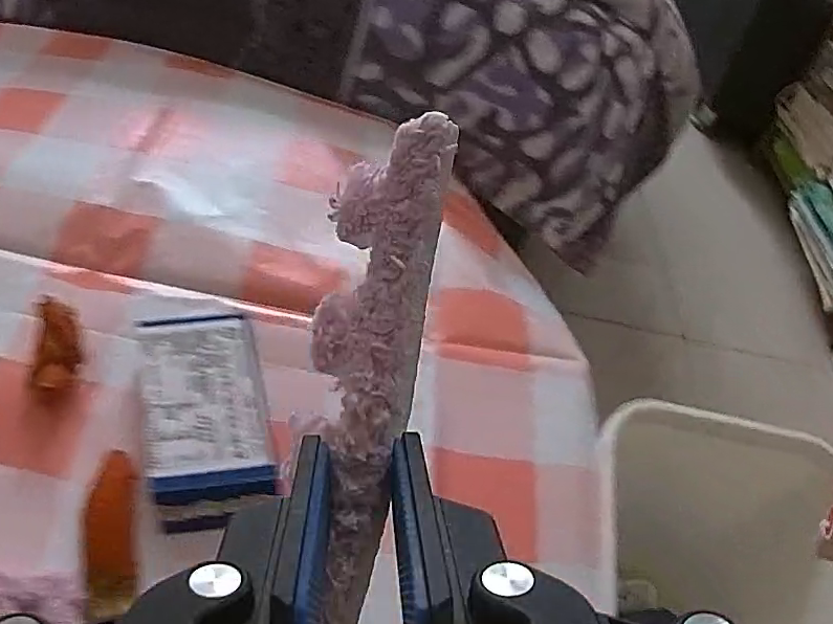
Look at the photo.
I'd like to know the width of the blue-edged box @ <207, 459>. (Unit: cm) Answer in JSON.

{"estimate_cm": 5.7}

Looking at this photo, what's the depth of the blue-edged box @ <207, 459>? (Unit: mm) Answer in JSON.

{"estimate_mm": 271}

